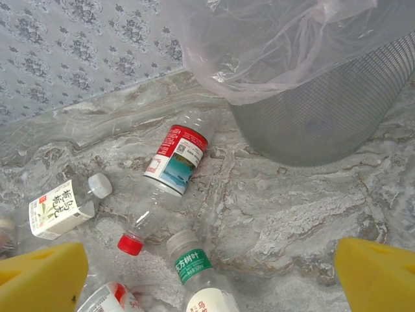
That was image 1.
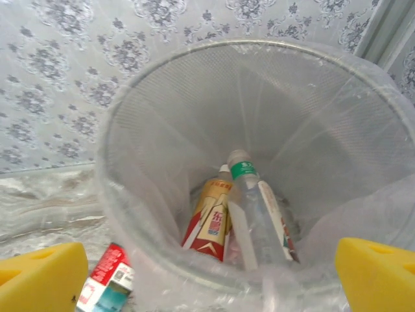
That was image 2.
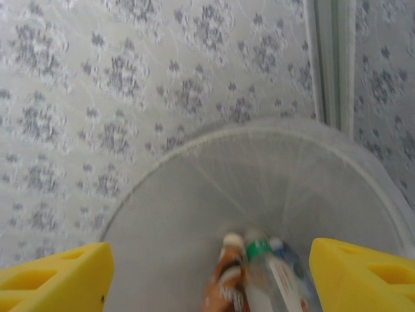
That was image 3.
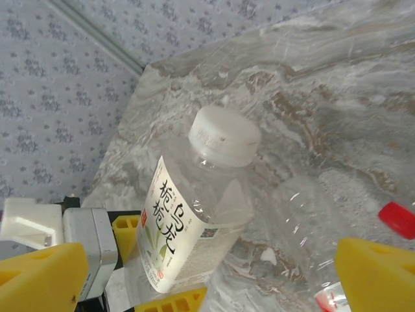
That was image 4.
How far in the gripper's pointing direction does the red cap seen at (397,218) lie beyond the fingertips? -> 10.0 cm
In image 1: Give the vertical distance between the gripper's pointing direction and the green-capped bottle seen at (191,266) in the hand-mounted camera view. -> 16.7 cm down
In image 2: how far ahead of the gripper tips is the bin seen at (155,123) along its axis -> 20.1 cm
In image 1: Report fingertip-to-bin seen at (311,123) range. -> 19.9 cm
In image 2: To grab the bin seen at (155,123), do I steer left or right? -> left
